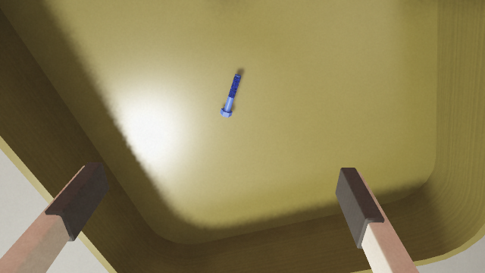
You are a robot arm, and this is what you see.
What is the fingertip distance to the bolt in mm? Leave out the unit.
95

